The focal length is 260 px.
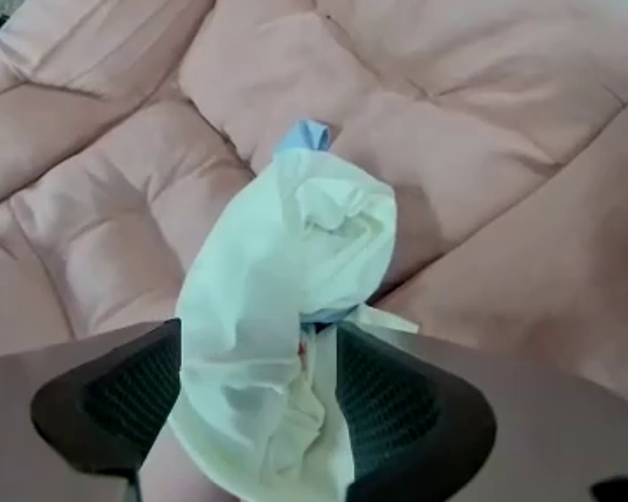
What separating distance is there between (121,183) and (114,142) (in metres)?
0.06

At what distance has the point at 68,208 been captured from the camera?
9.15 inches

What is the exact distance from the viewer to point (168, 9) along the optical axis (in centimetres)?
18.1

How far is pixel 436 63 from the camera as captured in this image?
0.18m

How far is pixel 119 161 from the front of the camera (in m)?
0.26

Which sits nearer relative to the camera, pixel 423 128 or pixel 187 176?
pixel 423 128

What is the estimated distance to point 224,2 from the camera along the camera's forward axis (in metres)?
0.21

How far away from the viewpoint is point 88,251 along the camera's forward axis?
241 mm

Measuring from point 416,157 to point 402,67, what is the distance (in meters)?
0.09

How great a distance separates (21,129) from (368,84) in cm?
42.6

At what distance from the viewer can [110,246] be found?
25.1 cm

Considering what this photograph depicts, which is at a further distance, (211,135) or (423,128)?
(211,135)

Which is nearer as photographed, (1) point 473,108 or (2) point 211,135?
(1) point 473,108

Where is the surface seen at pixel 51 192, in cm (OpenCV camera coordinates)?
(-32.8, -6.0, 22.4)

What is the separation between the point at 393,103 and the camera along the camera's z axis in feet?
0.73

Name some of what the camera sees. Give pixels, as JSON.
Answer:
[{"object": "cloth", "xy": [290, 265]}]

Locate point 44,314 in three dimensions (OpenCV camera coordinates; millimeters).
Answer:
(-304, 93, 212)

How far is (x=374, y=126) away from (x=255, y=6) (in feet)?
0.63
